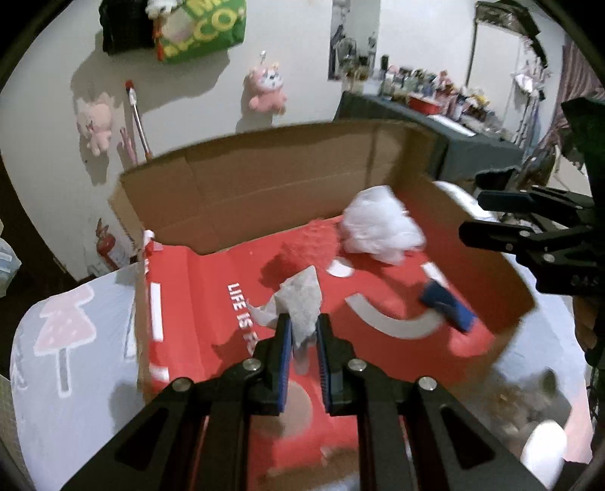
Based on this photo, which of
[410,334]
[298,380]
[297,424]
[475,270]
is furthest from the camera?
[475,270]

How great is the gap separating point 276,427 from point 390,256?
201 mm

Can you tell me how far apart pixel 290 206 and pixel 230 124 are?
897mm

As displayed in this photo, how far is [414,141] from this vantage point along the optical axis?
0.255m

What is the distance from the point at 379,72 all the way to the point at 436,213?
113.5cm

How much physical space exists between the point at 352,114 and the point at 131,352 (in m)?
1.234

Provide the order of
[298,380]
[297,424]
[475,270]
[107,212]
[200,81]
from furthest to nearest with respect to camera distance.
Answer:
[107,212]
[200,81]
[475,270]
[298,380]
[297,424]

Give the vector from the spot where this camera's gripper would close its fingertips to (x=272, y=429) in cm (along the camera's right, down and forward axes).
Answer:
(-2.4, 9.7, 1.7)

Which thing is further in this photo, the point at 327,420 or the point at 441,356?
the point at 441,356

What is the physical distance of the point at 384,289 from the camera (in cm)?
24.5

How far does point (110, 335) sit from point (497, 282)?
0.458 meters

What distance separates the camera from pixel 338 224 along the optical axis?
0.289 m

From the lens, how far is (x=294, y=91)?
888 millimetres

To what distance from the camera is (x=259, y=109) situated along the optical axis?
0.816 m

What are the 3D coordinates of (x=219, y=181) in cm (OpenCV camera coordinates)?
(-8.3, -8.1, 21.0)

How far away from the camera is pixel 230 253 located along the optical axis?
0.890 feet

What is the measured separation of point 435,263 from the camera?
0.890 feet

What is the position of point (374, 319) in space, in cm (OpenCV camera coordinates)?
(7.1, 5.8, 22.0)

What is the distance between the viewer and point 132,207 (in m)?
0.179

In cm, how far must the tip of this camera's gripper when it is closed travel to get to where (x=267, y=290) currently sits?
11.6

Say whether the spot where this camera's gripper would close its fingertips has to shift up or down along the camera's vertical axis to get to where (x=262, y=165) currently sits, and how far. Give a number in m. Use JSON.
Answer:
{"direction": "up", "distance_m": 0.133}

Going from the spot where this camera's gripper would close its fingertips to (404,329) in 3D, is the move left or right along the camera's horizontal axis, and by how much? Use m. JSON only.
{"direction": "right", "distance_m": 0.103}

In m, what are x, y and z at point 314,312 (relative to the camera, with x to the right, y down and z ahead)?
(0.006, 0.026, 0.117)

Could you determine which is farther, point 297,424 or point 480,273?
point 480,273

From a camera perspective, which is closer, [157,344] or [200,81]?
[157,344]

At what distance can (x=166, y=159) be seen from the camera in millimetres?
169

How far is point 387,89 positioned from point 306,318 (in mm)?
1261
